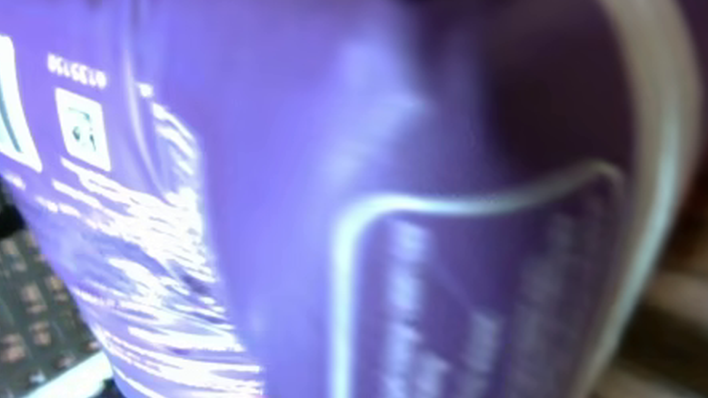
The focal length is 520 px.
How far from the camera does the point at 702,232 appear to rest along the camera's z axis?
0.063 metres

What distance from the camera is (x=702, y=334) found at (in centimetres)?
6.8

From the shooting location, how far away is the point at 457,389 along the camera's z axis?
0.057m

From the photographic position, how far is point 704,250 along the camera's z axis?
0.064 meters

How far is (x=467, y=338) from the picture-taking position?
0.053m

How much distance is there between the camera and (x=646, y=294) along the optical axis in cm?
7.4

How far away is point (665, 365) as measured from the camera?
0.248ft
